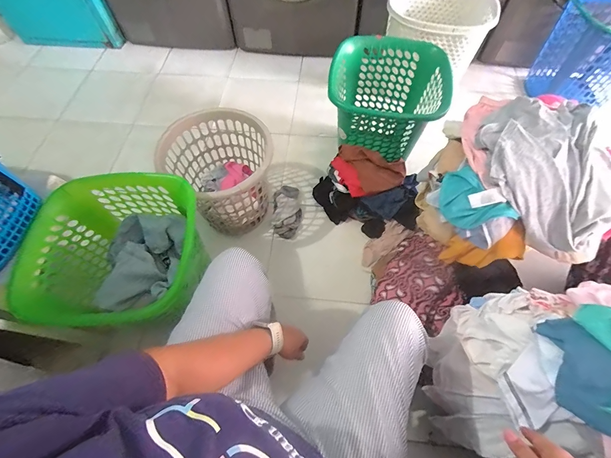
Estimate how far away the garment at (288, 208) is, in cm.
124.2
